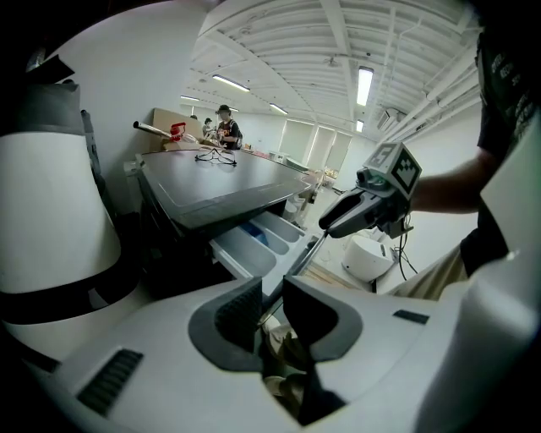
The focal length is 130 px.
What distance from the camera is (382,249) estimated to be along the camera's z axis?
4.977ft

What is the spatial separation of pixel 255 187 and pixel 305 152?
6.38 metres

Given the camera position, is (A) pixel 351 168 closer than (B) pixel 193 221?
No

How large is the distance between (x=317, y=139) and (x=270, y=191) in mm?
6439

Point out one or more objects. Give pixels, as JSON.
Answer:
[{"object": "ceiling lights", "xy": [365, 84]}]

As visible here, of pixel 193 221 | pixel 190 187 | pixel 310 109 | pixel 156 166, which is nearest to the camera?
pixel 193 221

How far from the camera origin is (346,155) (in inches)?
191.94

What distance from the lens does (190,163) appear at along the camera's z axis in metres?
0.33

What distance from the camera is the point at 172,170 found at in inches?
10.14

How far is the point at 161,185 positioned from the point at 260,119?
267.26 inches

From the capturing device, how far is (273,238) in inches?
8.43

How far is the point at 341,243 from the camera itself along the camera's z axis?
90.23 inches

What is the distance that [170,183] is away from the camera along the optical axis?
202 millimetres

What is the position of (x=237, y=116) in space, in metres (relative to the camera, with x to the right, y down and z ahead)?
(-1.652, -4.958, 5.267)

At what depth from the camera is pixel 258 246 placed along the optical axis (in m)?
0.19

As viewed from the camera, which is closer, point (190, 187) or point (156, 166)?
point (190, 187)

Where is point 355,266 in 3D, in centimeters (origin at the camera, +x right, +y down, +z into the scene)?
(122.1, 74.1, 157.7)

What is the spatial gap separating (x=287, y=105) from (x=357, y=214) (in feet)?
19.20
